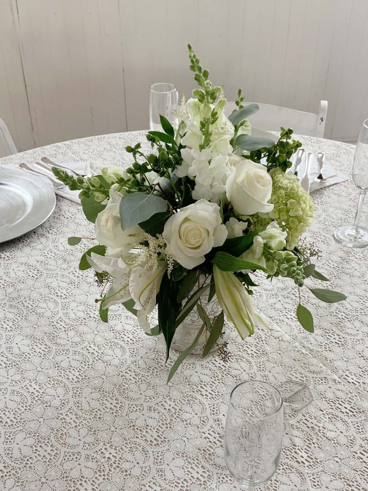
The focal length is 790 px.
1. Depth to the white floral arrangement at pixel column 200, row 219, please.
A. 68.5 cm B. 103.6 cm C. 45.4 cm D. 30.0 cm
B
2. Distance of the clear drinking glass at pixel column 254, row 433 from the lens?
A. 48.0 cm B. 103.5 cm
B
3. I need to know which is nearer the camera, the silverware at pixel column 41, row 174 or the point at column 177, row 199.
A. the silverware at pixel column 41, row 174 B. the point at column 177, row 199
B
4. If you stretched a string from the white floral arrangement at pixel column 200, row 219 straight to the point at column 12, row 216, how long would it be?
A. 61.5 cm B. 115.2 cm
A
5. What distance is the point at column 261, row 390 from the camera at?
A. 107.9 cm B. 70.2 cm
A
